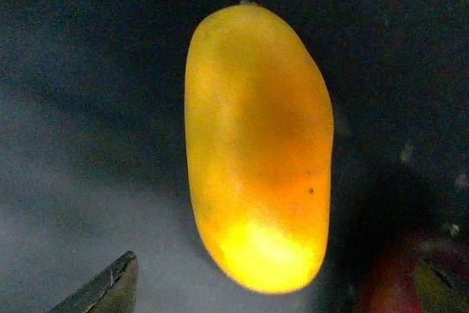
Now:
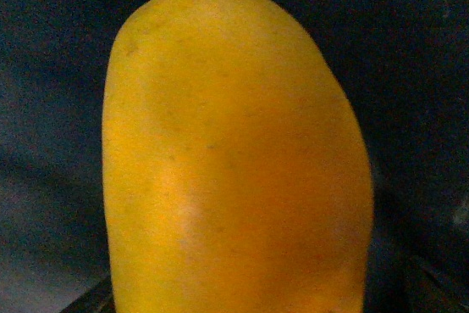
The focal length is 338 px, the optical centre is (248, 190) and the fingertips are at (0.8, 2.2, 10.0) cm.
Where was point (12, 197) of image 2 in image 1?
[103, 133]
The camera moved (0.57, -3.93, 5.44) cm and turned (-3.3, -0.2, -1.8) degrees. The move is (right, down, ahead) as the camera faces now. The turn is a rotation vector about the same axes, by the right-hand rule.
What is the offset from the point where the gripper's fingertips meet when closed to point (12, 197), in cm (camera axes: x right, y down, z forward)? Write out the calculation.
In image 1: (103, 133)
Lens distortion: small
With the camera's turn undone = (103, 133) rotated by (3.3, 0.2, 1.8) degrees = (105, 108)
Disparity in x = 105 - 12 = 93 px
Pixels from centre = 105 - 248 = -143 px
Depth = (focal length * move right - pixels from centre * move ahead) / disparity = (338 * 0.57 - (-143) * 5.44) / 93 = (192.66 - (-777.92)) / 93 = 970.58 / 93 = 10.4 cm
Right of the camera = (x - centre x) * depth / focal length = (12 - 248) * 10.4 / 338 = -7.3 cm
Down from the camera = (y - centre y) * depth / focal length = (197 - 190) * 10.4 / 338 = 0.2 cm
Offset = (right, down, depth) - fingertips = (-7.3, 0.2, 10.4) - (0.8, 2.2, 10.0) = (-8.1, -2.0, 0.4) cm
Between the fingers? no
